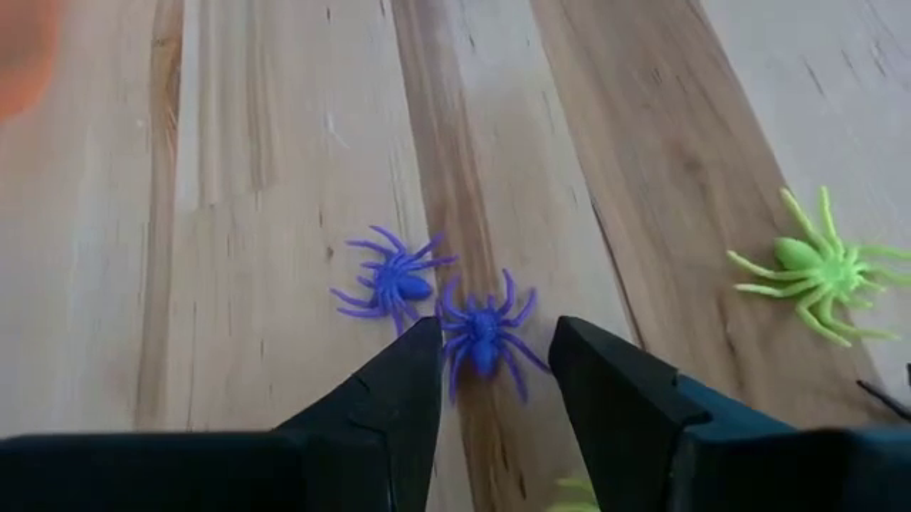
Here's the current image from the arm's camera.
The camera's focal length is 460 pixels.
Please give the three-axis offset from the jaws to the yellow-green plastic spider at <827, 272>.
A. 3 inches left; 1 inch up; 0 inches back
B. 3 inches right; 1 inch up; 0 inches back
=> B
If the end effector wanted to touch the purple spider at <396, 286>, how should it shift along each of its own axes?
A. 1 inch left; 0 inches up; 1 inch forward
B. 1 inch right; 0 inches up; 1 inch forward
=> A
